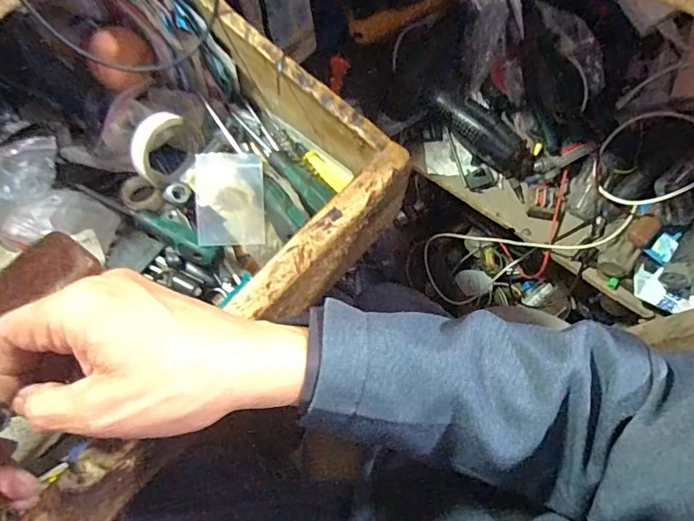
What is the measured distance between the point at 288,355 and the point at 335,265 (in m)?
0.117

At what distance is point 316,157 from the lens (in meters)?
0.401

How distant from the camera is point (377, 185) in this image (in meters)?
0.300

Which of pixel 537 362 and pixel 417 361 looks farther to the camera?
pixel 537 362

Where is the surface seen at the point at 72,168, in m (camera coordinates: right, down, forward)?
(-0.234, -0.078, 0.399)

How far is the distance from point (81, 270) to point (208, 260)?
98 mm

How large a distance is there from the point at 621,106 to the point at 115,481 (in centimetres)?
64.2

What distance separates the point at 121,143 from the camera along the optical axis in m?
0.394

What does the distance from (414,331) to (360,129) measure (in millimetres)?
139

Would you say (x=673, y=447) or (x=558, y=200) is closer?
(x=673, y=447)

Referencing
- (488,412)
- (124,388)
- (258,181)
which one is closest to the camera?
(124,388)

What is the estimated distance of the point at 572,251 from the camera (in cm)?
58.2

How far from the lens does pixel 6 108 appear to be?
15.47 inches

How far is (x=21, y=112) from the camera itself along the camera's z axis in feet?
1.289

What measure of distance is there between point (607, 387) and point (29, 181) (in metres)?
0.448

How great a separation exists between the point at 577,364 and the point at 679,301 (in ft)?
1.160

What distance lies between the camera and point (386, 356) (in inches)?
9.43

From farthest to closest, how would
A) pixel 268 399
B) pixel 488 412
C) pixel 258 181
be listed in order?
pixel 258 181 → pixel 488 412 → pixel 268 399

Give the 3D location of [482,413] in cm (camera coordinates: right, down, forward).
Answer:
(7.3, 8.3, 25.3)

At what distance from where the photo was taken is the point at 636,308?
568 mm

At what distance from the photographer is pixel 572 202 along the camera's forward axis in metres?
0.596

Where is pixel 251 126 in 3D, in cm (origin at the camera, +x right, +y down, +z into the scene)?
(-8.4, -11.8, 41.5)

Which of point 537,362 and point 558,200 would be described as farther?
point 558,200
